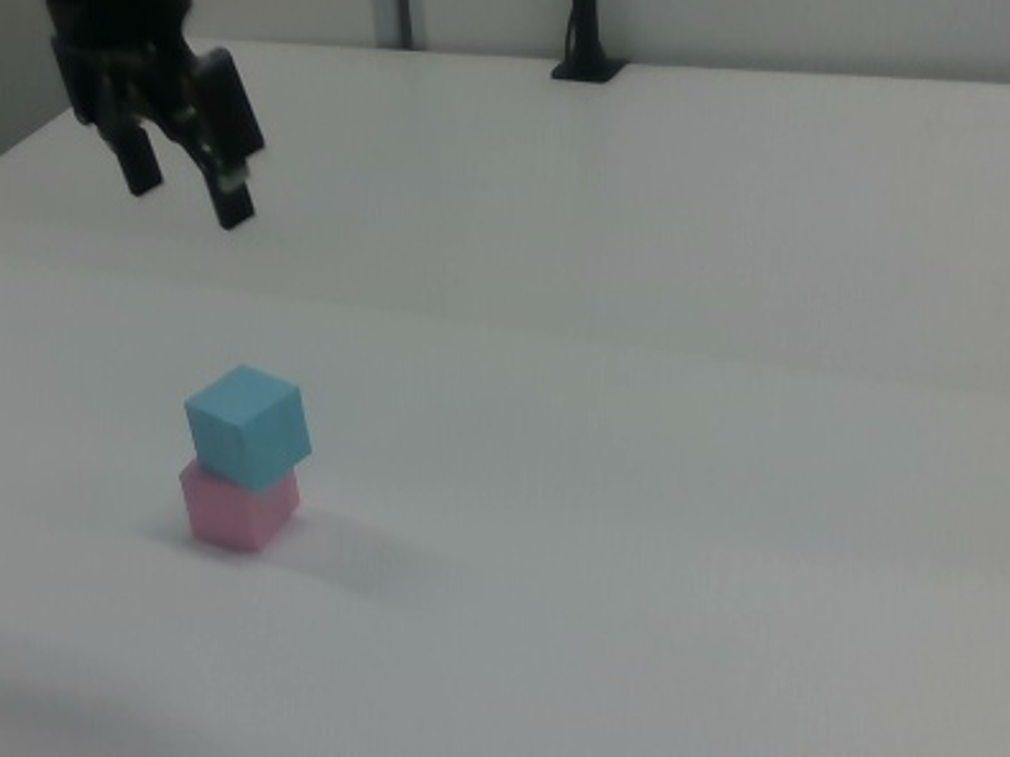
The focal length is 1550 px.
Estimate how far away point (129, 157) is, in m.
0.915
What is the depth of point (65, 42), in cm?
82.1
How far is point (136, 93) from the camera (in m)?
0.832
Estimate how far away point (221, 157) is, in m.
0.819
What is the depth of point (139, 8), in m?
0.799
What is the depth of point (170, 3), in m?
0.810
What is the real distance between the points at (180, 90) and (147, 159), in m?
0.095
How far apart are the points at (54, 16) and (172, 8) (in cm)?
6.2
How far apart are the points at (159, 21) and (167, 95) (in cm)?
4.1
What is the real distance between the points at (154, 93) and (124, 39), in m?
0.038
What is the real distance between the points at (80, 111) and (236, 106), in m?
0.142
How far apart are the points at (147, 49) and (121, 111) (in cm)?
7.5
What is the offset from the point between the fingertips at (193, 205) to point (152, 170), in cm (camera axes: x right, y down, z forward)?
-2.7, -2.5, 2.7
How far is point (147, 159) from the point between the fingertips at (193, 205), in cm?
4.8
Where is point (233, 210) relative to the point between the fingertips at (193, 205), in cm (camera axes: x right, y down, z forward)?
2.8, 0.8, -4.8
